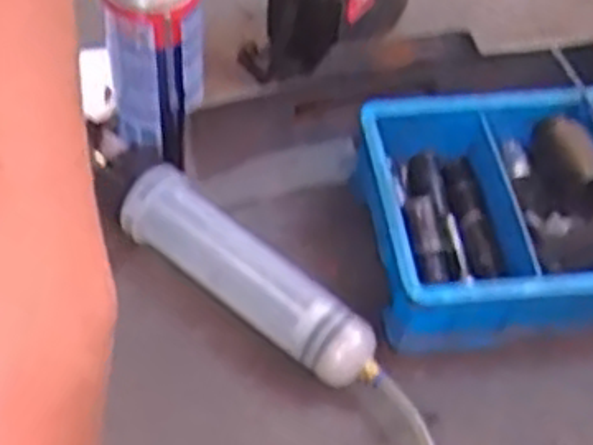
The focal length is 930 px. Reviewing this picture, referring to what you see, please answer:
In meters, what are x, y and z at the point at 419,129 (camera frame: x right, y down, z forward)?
(0.088, -0.066, 0.688)

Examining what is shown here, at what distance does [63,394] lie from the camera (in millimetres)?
277

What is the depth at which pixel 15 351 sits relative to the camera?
267 millimetres

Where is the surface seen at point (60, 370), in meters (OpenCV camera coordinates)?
(-0.071, 0.044, 0.273)

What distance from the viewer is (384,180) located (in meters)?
0.633

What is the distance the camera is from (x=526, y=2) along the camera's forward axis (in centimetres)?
85.6

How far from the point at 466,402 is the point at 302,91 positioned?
0.254 meters

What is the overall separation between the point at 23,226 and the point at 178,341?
0.346 metres

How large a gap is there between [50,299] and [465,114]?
46.3 cm

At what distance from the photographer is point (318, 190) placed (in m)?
0.708

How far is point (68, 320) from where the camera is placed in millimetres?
274

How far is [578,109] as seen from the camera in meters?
0.690

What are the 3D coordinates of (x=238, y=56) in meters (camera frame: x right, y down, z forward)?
(-0.050, -0.137, 0.789)

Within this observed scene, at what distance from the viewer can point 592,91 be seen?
68.4cm

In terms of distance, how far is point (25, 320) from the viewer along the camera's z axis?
26.6 cm
